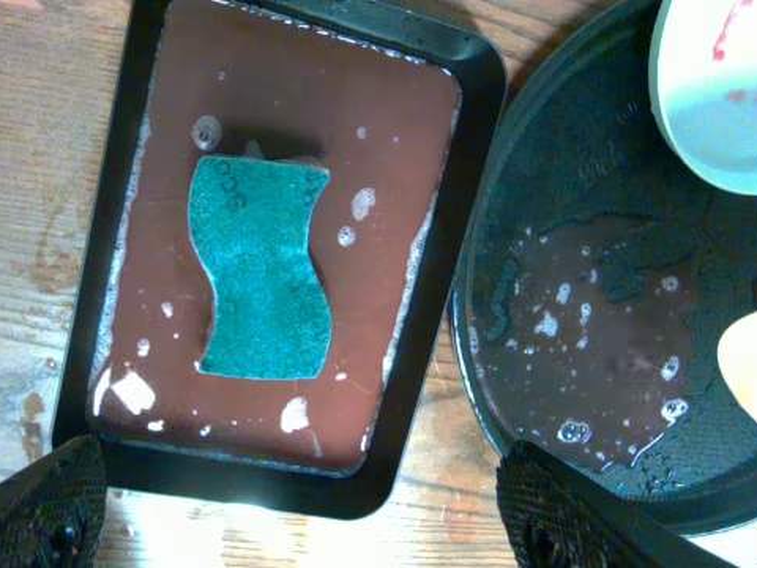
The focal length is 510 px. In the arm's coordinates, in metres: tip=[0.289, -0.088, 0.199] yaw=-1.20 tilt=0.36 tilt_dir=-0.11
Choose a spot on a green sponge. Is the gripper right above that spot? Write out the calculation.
Green sponge: at (257, 270)
Spot straight below the gripper: (243, 299)
Error right in the image ≈ 0.007 m
Error up in the image ≈ 0.015 m
Image right, in the arm's axes = (cos(yaw), sin(yaw)) = (cos(-1.20), sin(-1.20)) = (0.362, -0.932)
Image up, in the arm's axes = (-sin(yaw), cos(yaw)) = (0.932, 0.362)
Move = error right × image right + error up × image up = 0.007 × (0.362, -0.932) + 0.015 × (0.932, 0.362) = (0.017, -0.001) m
Target = tip + move = (0.289, -0.088) + (0.017, -0.001) = (0.306, -0.089) m
Distance to move = √(0.017² + (-0.001)²) = 0.017 m
Lined up (within 0.02 m)? 0.017 < 0.02, so yes
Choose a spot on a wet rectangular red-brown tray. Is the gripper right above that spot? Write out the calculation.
Wet rectangular red-brown tray: at (111, 300)
Spot straight below the gripper: (243, 299)
Error right in the image ≈ -0.072 m
Error up in the image ≈ -0.004 m
Image right, in the arm's axes = (cos(yaw), sin(yaw)) = (cos(-1.20), sin(-1.20)) = (0.362, -0.932)
Image up, in the arm's axes = (-sin(yaw), cos(yaw)) = (0.932, 0.362)
Move = error right × image right + error up × image up = -0.072 × (0.362, -0.932) + (-0.004) × (0.932, 0.362) = (-0.030, 0.066) m
Target = tip + move = (0.289, -0.088) + (-0.030, 0.066) = (0.259, -0.022) m
Distance to move = √((-0.030)² + 0.066²) = 0.072 m
Lined up (within 0.02 m)? 0.072 ≥ 0.02, so no
